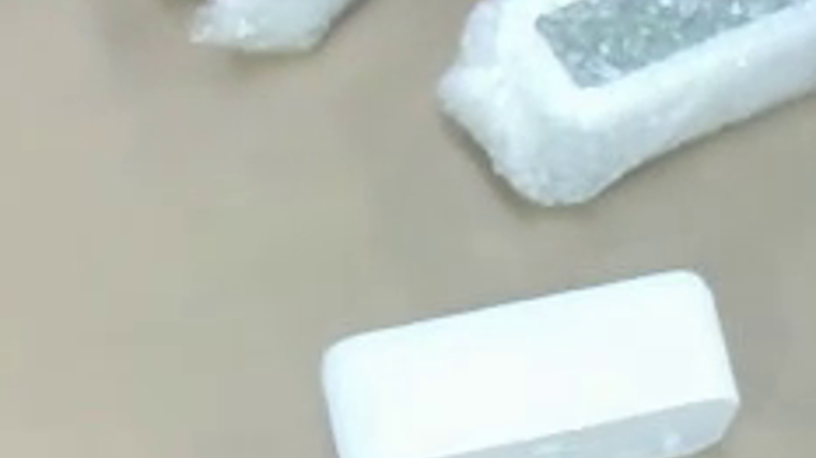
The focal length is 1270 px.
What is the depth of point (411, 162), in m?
0.51
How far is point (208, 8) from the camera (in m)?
0.49
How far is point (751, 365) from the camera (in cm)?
48.9
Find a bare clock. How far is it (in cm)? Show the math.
Pixel: (530, 389)
Endpoints: (334, 436), (725, 356)
Apparent size = sqrt((725 - 334)^2 + (436 - 356)^2) = 399 px
True size: about 12.9 cm
Distance from the camera = focal length * true size / apparent size = 1270 * 12.9 / 399 = 41.1 cm
